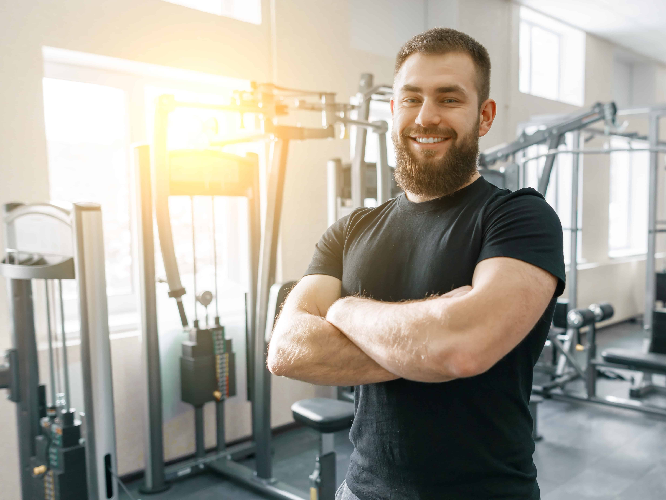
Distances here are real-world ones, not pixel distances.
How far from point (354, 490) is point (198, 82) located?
267 centimetres

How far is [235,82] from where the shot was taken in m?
3.21

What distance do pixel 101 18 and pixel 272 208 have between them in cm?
124

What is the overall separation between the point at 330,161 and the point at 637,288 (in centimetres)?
559

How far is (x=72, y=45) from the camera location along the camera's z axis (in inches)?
99.3

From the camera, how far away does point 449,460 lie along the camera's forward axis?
37.6 inches

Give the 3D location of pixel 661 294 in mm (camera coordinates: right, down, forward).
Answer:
(3585, 489, 5952)

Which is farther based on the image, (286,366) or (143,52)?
(143,52)

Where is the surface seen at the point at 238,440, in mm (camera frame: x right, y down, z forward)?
(-567, 1136, 3266)

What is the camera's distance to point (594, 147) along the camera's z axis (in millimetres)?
6373

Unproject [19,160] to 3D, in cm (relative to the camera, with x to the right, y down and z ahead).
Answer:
(-137, -39, 239)

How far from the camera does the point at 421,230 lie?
3.55 ft

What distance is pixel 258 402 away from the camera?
2646 mm

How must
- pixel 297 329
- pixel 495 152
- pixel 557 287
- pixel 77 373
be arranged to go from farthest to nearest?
pixel 495 152
pixel 77 373
pixel 297 329
pixel 557 287

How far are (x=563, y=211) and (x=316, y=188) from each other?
394 cm

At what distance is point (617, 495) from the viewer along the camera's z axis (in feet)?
8.48

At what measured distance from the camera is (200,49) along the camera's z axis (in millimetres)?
2962

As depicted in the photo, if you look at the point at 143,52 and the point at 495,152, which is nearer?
the point at 143,52

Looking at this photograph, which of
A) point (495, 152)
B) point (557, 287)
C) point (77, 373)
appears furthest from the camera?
point (495, 152)

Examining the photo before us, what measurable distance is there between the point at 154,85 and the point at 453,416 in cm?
267

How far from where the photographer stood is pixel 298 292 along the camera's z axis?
1.21 metres

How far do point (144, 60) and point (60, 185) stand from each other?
77cm

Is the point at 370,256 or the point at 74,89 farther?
the point at 74,89
